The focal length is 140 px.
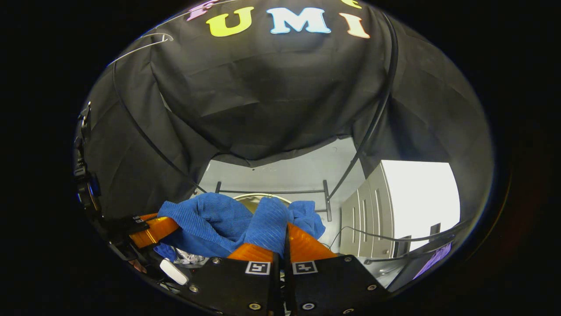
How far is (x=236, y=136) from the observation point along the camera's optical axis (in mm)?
1167

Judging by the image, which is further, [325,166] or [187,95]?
[325,166]

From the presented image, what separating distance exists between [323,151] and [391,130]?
75.8cm

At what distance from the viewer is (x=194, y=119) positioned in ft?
3.112

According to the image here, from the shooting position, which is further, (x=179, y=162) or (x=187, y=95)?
(x=179, y=162)

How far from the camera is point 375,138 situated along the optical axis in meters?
1.188

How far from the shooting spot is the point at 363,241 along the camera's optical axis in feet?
1.415

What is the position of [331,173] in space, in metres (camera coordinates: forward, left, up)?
(1.241, -0.463, -0.122)

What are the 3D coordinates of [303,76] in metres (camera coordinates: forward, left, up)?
(0.785, -0.146, 0.655)

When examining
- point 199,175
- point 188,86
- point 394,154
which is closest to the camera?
point 188,86

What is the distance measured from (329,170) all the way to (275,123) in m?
0.683

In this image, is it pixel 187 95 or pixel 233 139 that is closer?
pixel 187 95

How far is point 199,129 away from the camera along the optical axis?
1.041 m

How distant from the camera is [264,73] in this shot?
737 mm

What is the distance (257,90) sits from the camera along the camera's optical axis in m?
0.842

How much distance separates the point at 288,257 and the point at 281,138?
1.218 meters

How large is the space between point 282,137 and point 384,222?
1.084 meters

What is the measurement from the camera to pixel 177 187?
98.2 cm

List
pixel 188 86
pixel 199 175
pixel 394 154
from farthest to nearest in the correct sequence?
1. pixel 199 175
2. pixel 394 154
3. pixel 188 86

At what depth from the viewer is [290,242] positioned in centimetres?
10.1

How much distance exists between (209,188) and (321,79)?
4.533 ft

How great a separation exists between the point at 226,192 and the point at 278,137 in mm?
716

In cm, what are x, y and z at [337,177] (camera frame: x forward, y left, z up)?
(121.1, -51.5, -16.2)
